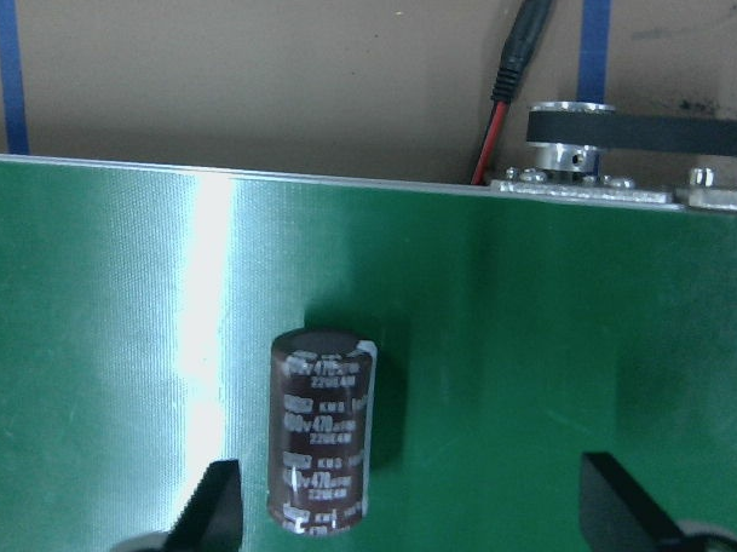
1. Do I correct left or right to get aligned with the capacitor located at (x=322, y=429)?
Left.
